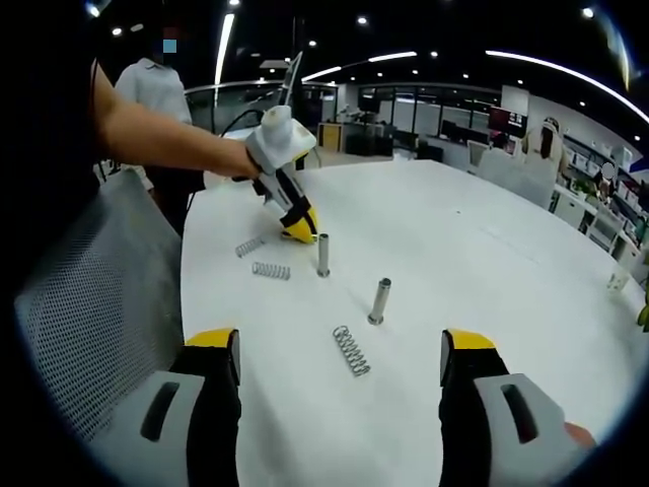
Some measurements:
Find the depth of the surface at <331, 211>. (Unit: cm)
44.7
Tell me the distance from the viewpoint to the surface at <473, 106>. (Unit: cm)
339.8
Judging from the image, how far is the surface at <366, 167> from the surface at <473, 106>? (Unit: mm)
4876
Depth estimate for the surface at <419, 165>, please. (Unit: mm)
911
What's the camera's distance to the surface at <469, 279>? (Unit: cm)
26.8
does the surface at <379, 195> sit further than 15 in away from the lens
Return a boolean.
True
